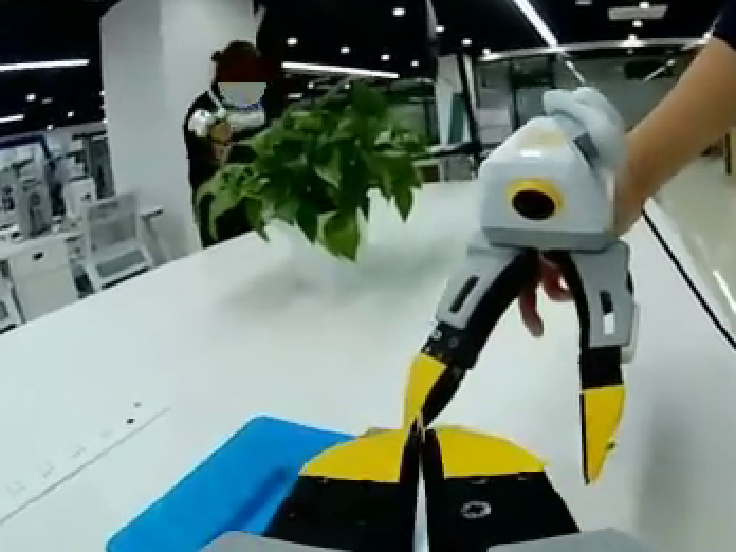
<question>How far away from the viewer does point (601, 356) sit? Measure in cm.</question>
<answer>20.0 cm</answer>
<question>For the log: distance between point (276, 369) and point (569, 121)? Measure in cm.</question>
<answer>41.5 cm</answer>
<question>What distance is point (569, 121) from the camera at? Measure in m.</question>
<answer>0.210 m</answer>
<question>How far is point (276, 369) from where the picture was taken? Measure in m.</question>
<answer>0.509 m</answer>
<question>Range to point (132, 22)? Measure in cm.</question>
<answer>282.2 cm</answer>
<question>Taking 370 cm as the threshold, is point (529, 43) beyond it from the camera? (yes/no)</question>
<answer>Yes</answer>
